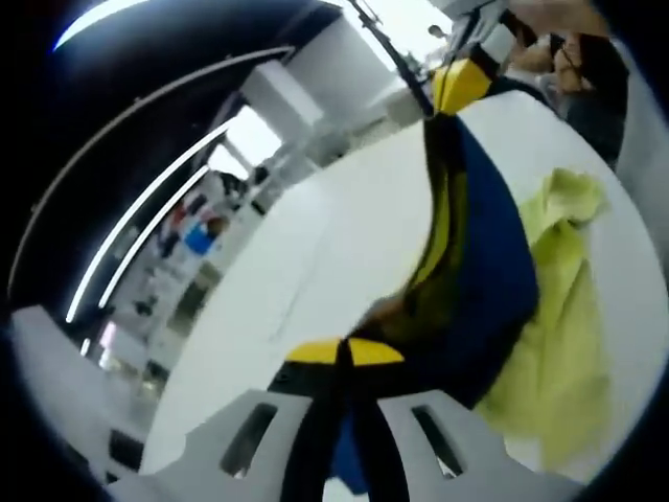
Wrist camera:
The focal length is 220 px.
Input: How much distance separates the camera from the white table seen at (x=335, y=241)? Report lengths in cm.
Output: 46.1
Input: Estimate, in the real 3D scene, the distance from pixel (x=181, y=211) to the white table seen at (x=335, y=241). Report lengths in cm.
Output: 774.0
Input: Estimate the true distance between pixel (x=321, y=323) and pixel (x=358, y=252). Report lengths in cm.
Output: 13.7
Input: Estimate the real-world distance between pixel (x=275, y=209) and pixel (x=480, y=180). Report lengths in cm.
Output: 98.4
